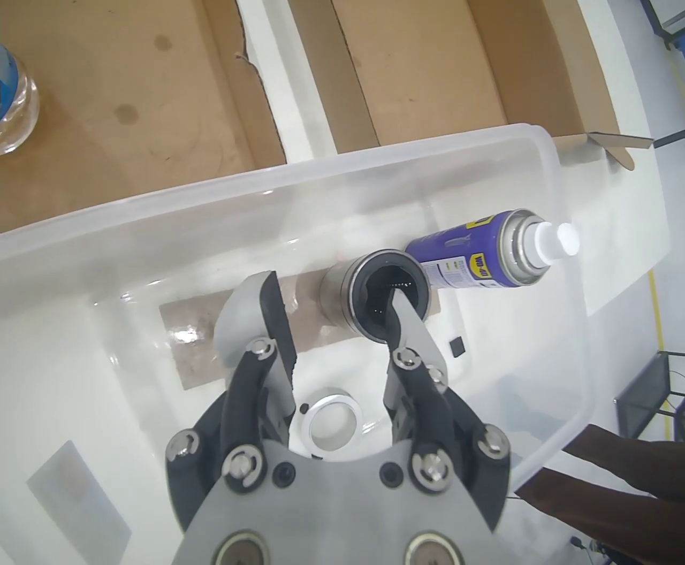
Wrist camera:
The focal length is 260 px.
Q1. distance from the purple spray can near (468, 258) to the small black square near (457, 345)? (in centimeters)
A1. Approx. 12.3cm.

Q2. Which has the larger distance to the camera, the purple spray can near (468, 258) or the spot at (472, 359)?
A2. The spot at (472, 359).

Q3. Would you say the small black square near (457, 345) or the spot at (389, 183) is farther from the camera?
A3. The small black square near (457, 345).

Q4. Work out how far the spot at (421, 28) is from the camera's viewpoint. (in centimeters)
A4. Approx. 22.7cm.

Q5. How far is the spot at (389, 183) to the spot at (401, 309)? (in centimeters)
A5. Approx. 7.3cm.

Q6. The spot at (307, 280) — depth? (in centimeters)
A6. Approx. 19.7cm.

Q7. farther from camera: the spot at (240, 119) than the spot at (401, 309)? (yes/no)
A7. Yes.

